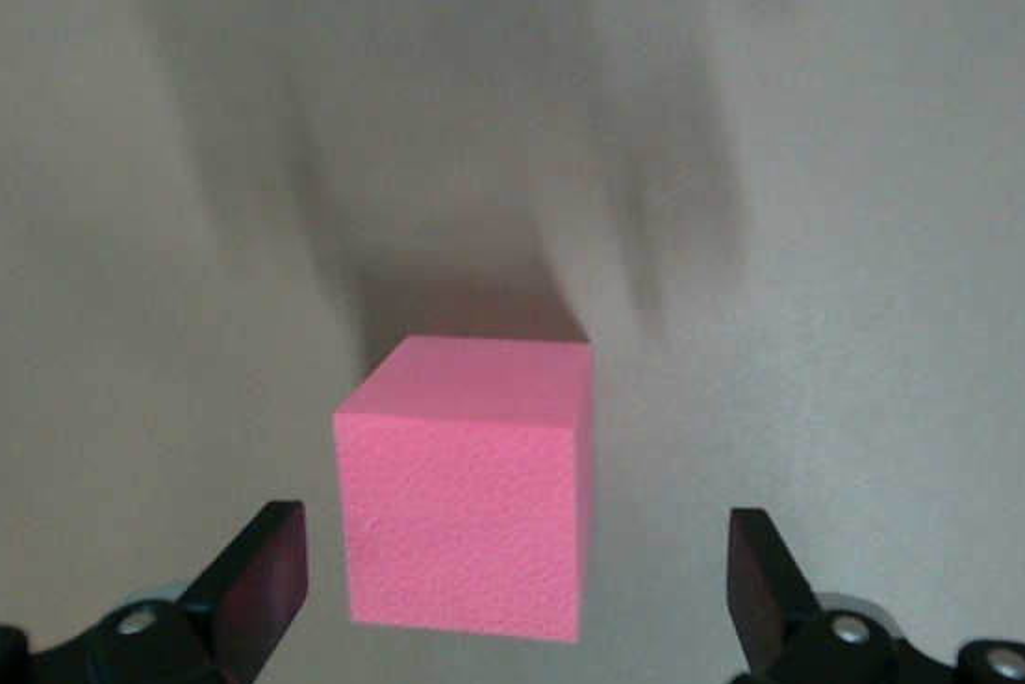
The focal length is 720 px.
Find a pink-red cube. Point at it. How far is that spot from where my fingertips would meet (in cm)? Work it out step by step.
Where the fingertips would meet: pixel (518, 544), depth ≈ 16.4 cm
Pink-red cube: pixel (466, 486), depth ≈ 17.1 cm
Ahead = object depth − fingertip depth = 17.1 − 16.4 = 0.7 cm
Right of the fingertips ≈ -1.3 cm
Down from the fingertips ≈ -1.1 cm
Total distance = √(ahead² + right² + down²) = √(0.7² + (-1.3)² + (-1.1)²) = 1.8 cm
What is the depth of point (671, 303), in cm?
21.6
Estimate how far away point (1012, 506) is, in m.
0.22
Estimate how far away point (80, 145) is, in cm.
22.5
